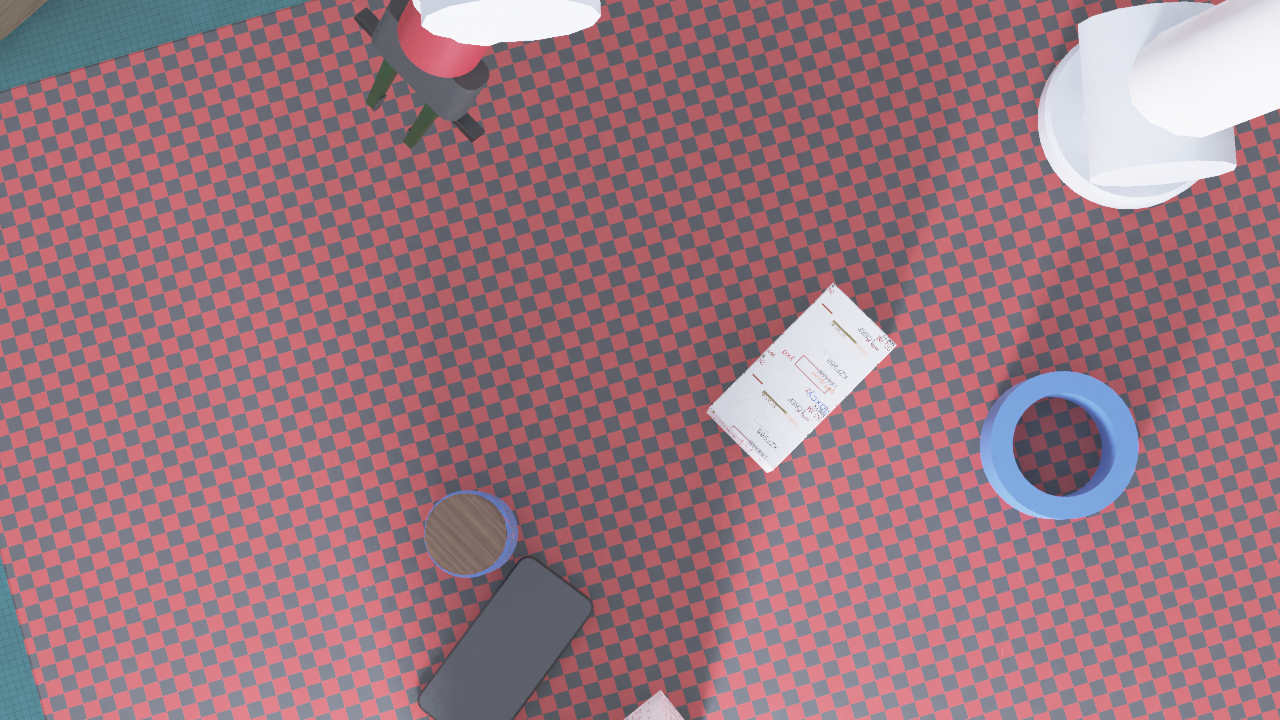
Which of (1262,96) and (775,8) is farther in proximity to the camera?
(775,8)

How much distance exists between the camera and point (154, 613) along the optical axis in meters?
1.525

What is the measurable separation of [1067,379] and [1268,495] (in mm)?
187

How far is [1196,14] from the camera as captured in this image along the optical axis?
1.416 m

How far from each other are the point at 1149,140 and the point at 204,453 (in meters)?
0.728

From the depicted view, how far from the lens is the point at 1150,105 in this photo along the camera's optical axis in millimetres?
1397

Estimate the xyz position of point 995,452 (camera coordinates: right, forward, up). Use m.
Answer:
(0.260, 1.484, -0.068)

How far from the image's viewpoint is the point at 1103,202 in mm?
1532

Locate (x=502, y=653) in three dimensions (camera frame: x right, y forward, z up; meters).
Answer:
(-0.102, 1.514, -0.219)

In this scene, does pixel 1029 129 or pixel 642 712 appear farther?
pixel 1029 129

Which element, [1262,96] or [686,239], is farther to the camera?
[686,239]

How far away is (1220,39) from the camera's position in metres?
1.298

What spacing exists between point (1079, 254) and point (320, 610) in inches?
24.94

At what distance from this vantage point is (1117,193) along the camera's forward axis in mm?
1512

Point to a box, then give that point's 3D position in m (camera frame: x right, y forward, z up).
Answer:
(801,378), at (0.116, 1.462, -0.013)

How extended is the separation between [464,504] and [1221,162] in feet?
1.905

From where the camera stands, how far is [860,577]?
5.005 ft

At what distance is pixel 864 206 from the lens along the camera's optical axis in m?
1.547
